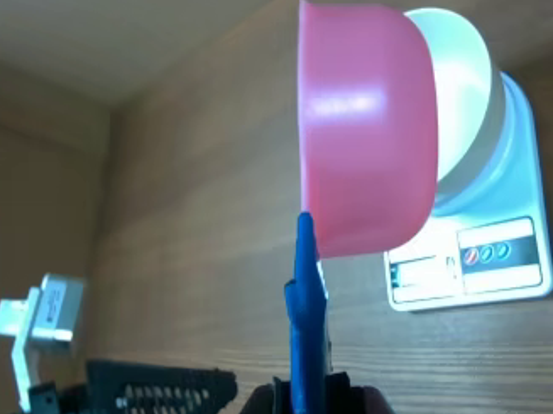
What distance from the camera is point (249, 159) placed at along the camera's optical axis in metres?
0.752

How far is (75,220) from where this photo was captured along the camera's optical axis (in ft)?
3.472

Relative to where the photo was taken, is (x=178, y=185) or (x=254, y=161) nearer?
(x=254, y=161)

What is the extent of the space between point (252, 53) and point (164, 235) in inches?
12.23

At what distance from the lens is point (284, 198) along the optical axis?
675mm

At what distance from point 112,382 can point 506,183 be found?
12.97 inches

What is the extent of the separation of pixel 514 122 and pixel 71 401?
1.233 ft

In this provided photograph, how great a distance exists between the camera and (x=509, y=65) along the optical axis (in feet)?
1.591

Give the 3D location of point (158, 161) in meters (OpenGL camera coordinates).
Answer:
(-0.197, 0.077, -0.946)

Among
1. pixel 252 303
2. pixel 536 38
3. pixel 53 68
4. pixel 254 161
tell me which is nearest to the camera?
pixel 536 38

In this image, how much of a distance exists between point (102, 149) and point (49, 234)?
7.80 inches

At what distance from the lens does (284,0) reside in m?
0.781

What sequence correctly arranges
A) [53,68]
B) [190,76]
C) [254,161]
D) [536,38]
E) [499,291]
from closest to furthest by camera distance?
[499,291] < [536,38] < [254,161] < [190,76] < [53,68]

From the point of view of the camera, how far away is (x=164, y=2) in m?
0.834

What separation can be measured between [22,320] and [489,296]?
13.17 inches

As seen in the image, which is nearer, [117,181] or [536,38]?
[536,38]

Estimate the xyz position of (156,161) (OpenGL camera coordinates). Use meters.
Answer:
(-0.201, 0.077, -0.951)

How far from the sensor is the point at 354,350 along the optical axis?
541 millimetres

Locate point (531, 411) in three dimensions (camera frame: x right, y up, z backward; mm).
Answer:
(195, -156, -400)

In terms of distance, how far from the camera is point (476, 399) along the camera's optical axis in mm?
436

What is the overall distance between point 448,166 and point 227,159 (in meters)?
0.450

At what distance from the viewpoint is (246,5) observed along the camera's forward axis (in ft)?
2.727

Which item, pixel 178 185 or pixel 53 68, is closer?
pixel 178 185
